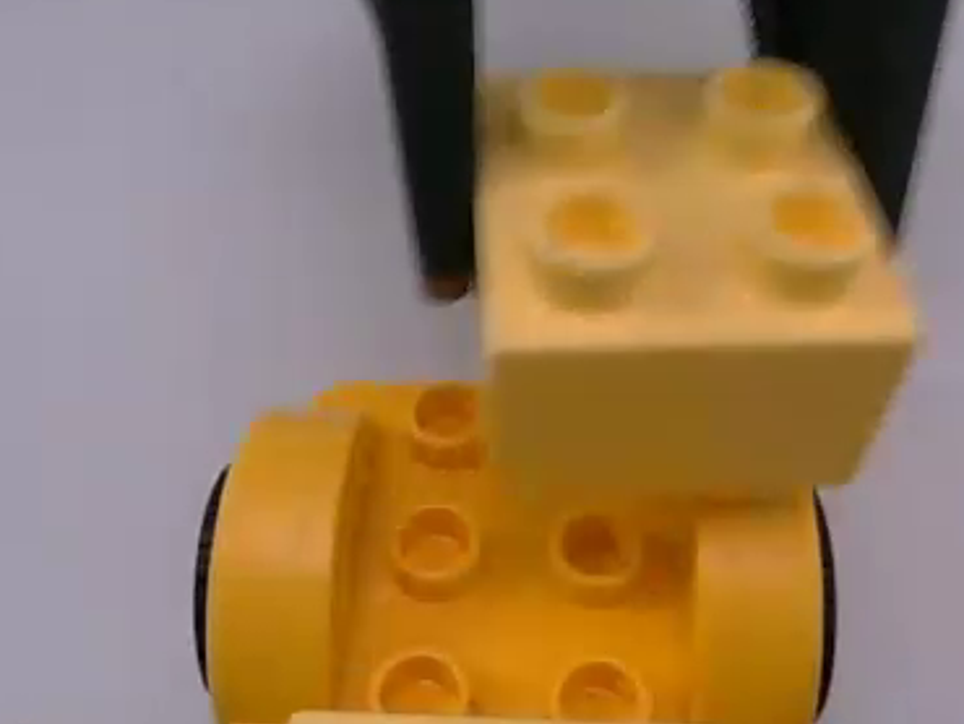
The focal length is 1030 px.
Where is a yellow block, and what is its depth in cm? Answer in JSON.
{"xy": [386, 571], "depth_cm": 10.0}
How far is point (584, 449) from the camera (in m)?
0.08
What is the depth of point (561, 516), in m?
0.10
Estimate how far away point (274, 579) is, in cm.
9.1
